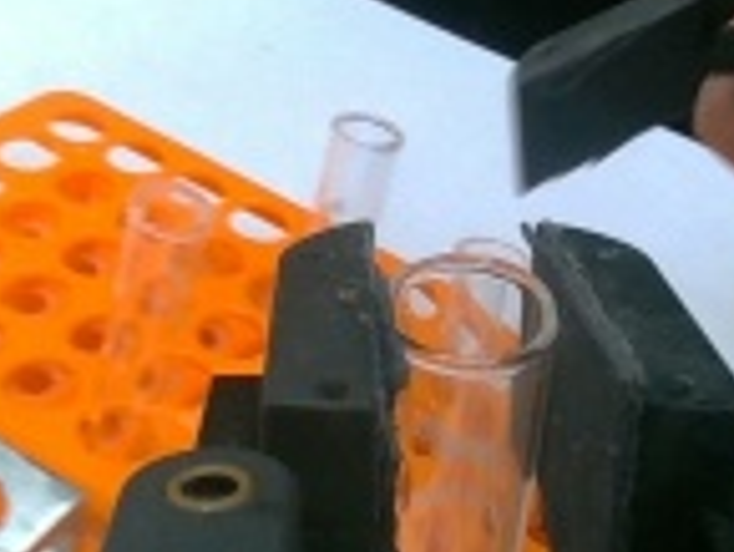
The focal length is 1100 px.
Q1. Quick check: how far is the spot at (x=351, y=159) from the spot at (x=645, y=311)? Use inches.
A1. 5.9 in

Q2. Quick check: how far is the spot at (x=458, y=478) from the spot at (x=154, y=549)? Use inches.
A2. 1.2 in

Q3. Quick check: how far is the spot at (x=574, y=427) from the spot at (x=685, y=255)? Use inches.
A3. 14.4 in

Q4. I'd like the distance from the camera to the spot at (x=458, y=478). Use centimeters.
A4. 8.9 cm

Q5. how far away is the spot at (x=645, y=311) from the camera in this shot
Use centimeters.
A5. 8.7 cm

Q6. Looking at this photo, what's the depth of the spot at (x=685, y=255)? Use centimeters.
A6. 43.5 cm

